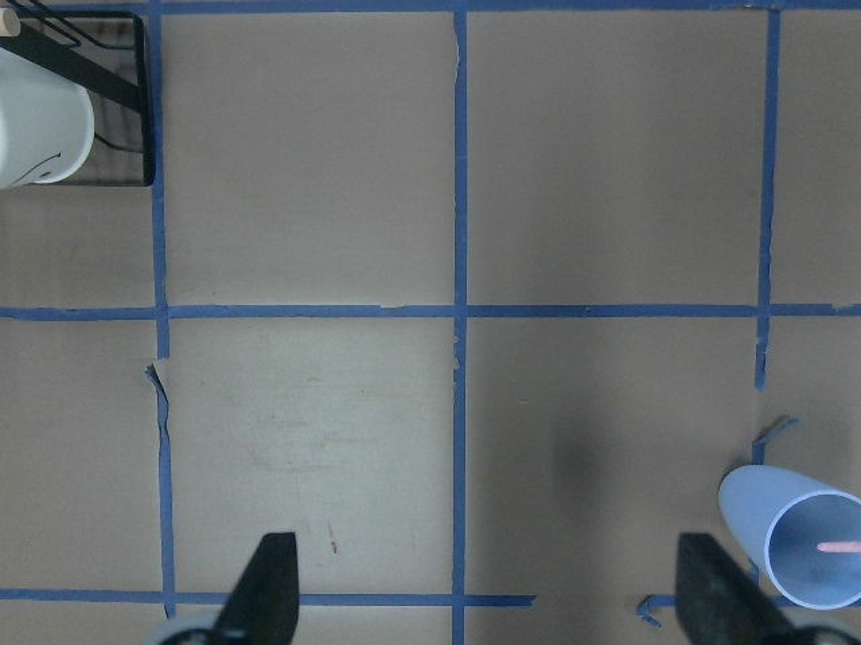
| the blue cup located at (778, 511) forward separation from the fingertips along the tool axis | 25.3cm |
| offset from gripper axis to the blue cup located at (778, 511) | 22.1cm right, 9.7cm down |
